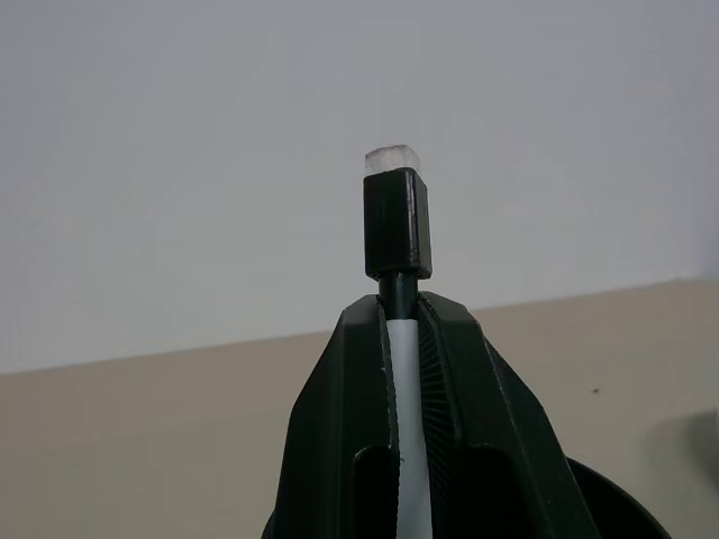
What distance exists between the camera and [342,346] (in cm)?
7.3

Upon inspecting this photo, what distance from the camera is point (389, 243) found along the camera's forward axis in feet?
0.33

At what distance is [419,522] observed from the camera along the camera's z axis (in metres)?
0.08

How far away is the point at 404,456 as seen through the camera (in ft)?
0.26

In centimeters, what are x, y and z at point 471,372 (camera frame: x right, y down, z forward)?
(1.7, 1.5, 6.5)

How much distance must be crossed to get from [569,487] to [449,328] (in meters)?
0.03

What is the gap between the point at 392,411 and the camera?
62 millimetres

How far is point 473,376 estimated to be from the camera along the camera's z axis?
0.07m

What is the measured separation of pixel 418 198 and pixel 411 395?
45 mm

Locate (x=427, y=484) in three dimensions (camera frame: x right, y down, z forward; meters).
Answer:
(0.012, 0.037, 0.077)

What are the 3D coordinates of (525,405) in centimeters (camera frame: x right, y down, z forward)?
(2.4, 2.0, 6.4)

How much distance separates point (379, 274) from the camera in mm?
100

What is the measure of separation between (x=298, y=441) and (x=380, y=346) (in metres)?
0.02

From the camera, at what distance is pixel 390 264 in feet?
0.32

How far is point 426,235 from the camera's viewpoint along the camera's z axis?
0.10 metres
